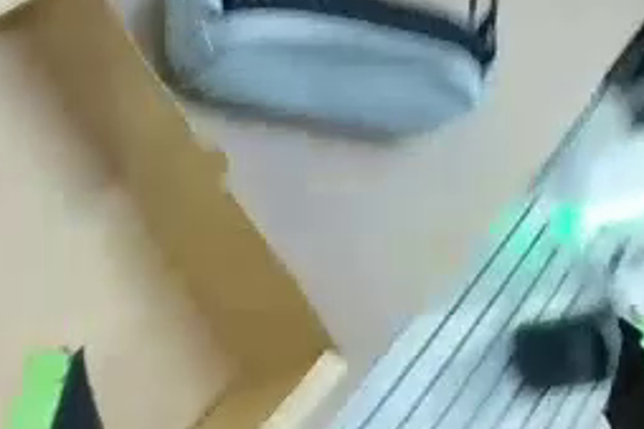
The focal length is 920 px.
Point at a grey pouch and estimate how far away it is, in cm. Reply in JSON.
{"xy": [320, 41], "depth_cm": 50.5}
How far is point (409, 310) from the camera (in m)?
0.602
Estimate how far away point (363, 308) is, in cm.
57.5
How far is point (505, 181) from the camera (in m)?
0.707
